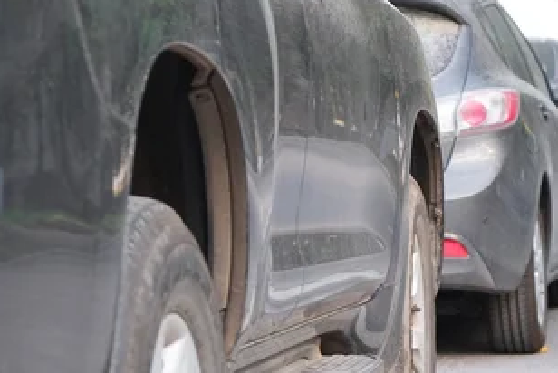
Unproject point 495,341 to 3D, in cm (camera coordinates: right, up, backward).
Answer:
(103, -74, -966)

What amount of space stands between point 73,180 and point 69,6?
0.23 m

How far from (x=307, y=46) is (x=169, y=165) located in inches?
26.0

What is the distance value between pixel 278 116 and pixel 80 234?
3.91 feet

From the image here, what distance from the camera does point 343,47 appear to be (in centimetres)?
460

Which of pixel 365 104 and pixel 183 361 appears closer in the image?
pixel 183 361

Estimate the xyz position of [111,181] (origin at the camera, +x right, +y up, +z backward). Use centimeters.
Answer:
(-22, 1, -271)

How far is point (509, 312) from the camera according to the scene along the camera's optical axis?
9.48 metres

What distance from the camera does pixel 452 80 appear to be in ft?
31.4

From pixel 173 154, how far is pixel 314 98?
0.63 meters

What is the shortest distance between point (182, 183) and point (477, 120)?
5924mm

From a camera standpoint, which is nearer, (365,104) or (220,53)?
(220,53)

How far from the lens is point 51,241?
2.51 meters

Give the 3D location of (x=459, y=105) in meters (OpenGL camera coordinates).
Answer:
(0.84, 0.38, -9.48)

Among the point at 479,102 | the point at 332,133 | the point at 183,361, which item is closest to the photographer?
the point at 183,361

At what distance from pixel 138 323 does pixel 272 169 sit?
0.91 metres

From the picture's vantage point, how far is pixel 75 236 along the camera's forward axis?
2.57 m

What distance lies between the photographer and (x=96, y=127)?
2.66m

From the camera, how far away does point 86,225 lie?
8.54 feet

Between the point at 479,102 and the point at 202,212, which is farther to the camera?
the point at 479,102

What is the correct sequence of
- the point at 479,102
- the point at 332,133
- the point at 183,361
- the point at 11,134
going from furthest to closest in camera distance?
the point at 479,102 → the point at 332,133 → the point at 183,361 → the point at 11,134

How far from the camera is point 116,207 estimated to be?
2729mm

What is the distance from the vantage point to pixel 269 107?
3652 mm
